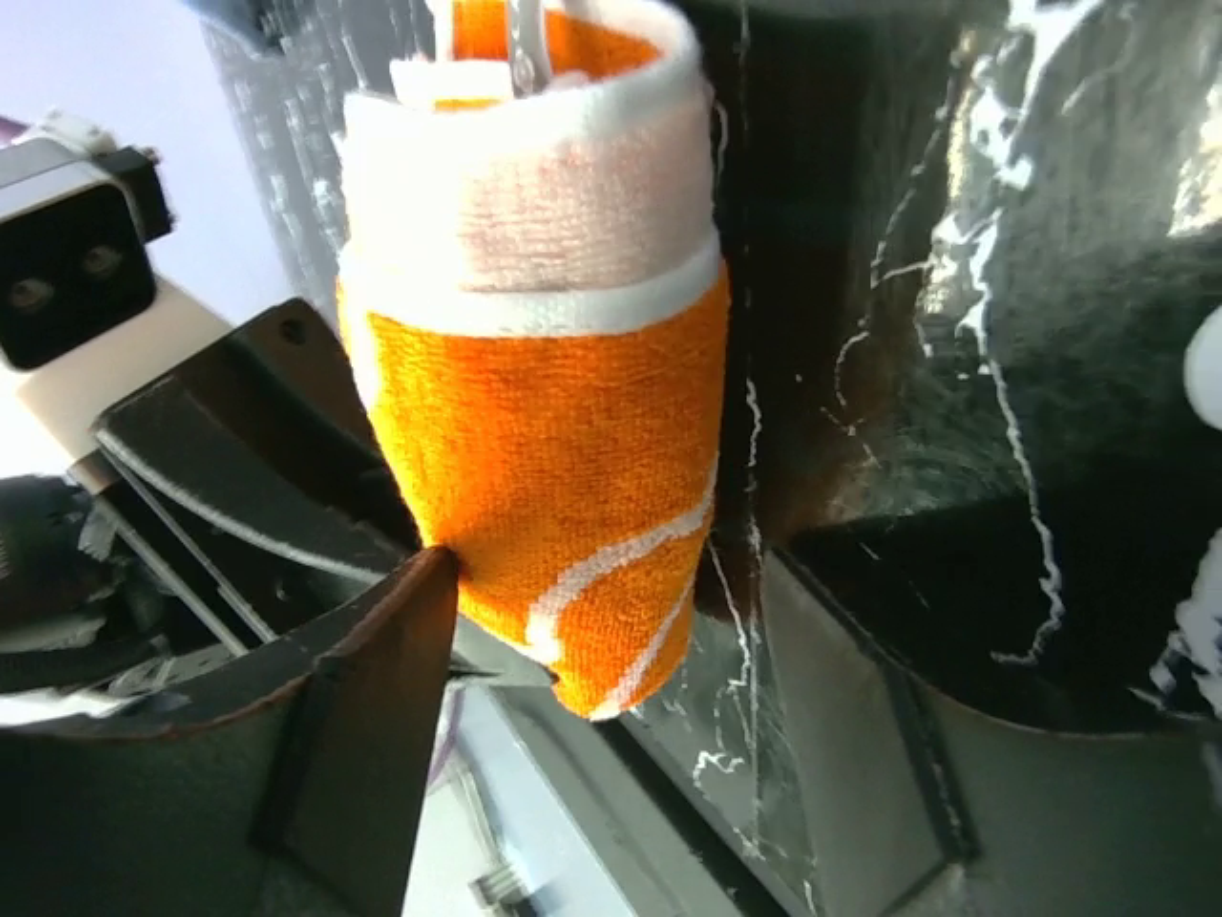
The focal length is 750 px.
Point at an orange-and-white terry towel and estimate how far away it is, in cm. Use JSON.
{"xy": [537, 291], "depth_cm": 10.5}
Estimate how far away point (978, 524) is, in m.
0.105
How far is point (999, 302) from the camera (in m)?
0.090
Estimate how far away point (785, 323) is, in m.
0.124
